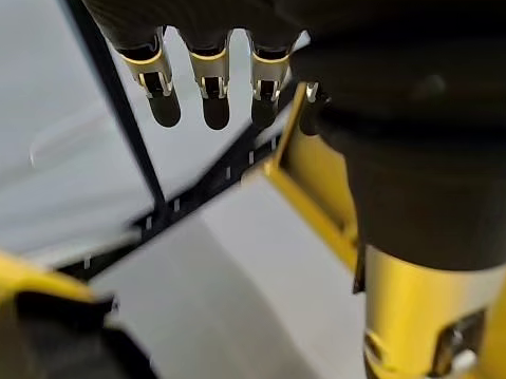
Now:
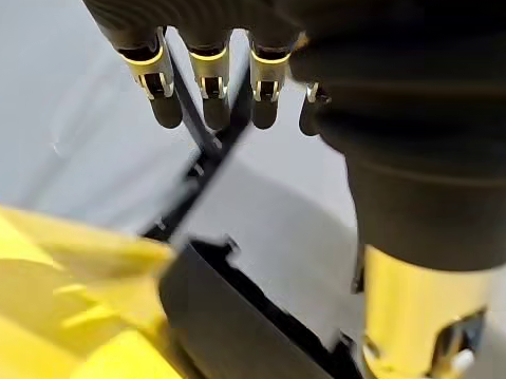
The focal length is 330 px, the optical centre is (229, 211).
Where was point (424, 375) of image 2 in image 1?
on the gripper
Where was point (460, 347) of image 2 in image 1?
on the gripper
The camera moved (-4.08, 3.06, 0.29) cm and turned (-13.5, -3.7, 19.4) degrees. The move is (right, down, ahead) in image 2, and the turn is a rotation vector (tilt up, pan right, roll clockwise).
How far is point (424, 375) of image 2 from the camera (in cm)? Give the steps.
Match in image 1: it moves with the camera, so can't triangulate
Depth ≈ 7.0 cm
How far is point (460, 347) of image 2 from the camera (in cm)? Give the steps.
Match in image 1: it moves with the camera, so can't triangulate
Depth ≈ 6.7 cm
